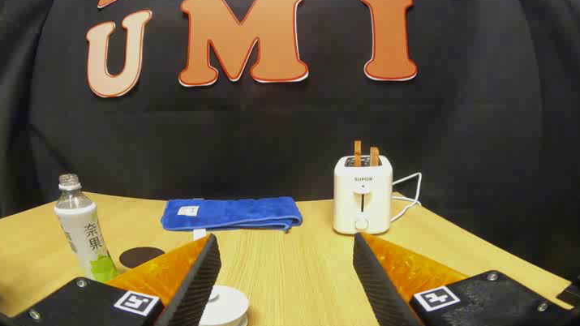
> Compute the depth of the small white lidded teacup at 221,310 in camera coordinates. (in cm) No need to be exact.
Relative to the camera, the small white lidded teacup at 221,310 sits at a depth of 23 centimeters.
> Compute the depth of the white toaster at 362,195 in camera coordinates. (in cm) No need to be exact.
Relative to the camera, the white toaster at 362,195 sits at a depth of 51 centimeters.
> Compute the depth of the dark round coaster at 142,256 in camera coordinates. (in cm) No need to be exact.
Relative to the camera, the dark round coaster at 142,256 sits at a depth of 41 centimeters.
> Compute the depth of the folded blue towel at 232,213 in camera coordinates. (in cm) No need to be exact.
Relative to the camera, the folded blue towel at 232,213 sits at a depth of 63 centimeters.
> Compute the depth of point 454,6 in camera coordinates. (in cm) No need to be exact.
Relative to the camera, point 454,6 sits at a depth of 60 centimeters.
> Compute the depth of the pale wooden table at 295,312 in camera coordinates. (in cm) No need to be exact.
Relative to the camera, the pale wooden table at 295,312 sits at a depth of 29 centimeters.
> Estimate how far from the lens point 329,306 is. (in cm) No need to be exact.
From the lens, point 329,306 is about 30 centimeters away.
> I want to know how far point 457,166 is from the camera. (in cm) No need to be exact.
Point 457,166 lies at roughly 73 centimeters from the camera.
